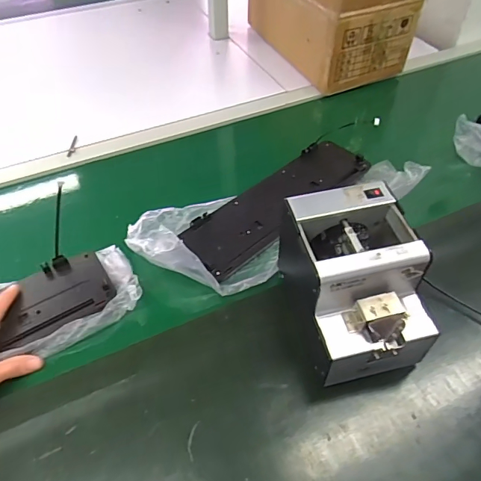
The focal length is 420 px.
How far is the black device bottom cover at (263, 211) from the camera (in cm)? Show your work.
Opposite edges: (199, 259), (344, 148)
Actual size ~ 30.0 cm
Size in pixels = sqrt((344 - 199)**2 + (259 - 148)**2) = 183 px
Distance = focal length * actual size / size in pixels = 420 * 30.0 / 183 = 68.9 cm
